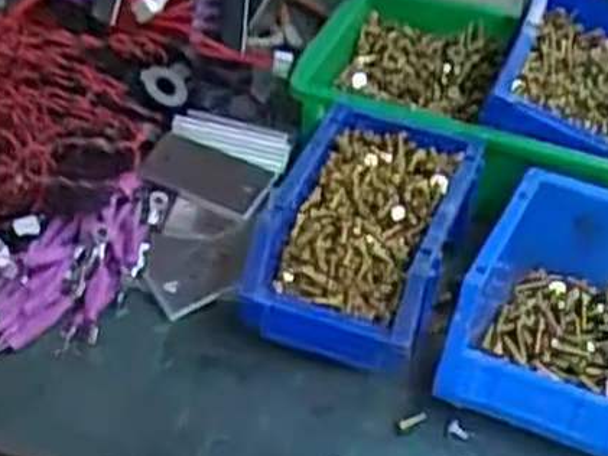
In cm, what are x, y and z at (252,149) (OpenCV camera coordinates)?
(-3.6, -5.4, 71.3)

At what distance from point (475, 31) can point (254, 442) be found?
1.227 feet

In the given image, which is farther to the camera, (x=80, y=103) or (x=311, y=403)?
(x=80, y=103)

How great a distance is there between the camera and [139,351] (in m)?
0.583

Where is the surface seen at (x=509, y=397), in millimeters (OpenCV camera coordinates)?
(109, 90, 539)

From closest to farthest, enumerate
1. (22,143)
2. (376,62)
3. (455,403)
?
(455,403)
(22,143)
(376,62)

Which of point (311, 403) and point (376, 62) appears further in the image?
point (376, 62)

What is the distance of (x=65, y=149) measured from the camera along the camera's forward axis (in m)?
0.650

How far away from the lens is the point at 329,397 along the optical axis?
0.576 m

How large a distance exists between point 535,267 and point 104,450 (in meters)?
0.285

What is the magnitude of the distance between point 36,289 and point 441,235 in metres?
0.242

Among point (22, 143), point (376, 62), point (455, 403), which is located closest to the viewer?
point (455, 403)

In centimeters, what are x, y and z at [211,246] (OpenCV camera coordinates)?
(-5.9, 1.2, 66.2)

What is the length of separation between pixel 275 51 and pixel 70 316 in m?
0.300

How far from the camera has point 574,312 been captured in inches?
24.13

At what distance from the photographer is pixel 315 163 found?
612mm

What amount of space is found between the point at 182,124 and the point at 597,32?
0.308m

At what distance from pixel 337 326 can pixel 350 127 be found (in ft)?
0.467

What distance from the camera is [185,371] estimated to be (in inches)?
22.67

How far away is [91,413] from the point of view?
560 mm

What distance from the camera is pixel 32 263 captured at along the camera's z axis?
2.074ft

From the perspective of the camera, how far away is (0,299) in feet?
1.983

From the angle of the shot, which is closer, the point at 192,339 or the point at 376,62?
the point at 192,339
